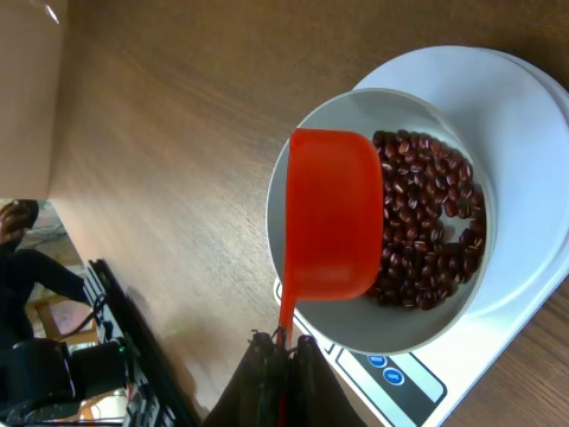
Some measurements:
The depth at the spot at (216, 203) is 0.40 m.
The depth at the spot at (441, 300) is 0.19 m.
The depth at the spot at (321, 21) is 0.30 m.
The depth at the spot at (470, 64) is 0.18 m.
The depth at the spot at (174, 368) is 0.48 m.
The depth at the spot at (165, 384) is 0.48 m.
From where the picture was taken, the spot at (567, 141) is about 0.15 m away.
